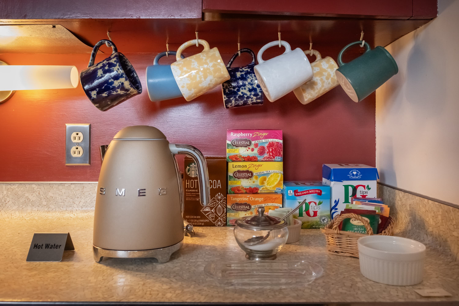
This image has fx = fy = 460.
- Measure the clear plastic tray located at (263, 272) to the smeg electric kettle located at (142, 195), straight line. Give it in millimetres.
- 253 mm
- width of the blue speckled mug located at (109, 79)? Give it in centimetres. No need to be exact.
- 12 cm
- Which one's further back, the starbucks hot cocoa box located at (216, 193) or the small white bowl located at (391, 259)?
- The starbucks hot cocoa box
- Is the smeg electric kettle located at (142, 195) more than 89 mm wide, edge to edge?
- Yep
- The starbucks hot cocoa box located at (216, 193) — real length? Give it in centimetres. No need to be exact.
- 16 cm
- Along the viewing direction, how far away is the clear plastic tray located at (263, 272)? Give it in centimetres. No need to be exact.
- 79 cm
